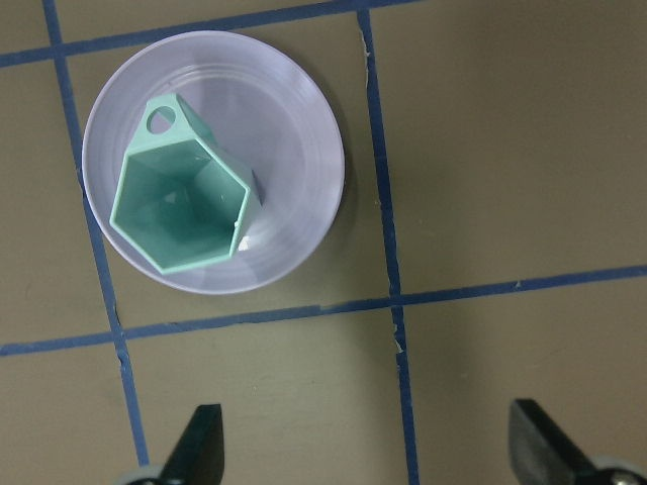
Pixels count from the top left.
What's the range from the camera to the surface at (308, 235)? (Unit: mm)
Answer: around 398 mm
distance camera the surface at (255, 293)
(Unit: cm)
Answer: around 41.6 cm
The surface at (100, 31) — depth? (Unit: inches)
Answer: around 14.8 in
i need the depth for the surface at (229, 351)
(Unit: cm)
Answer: around 42.8 cm
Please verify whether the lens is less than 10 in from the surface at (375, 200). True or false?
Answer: false
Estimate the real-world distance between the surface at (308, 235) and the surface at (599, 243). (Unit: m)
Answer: around 0.245 m
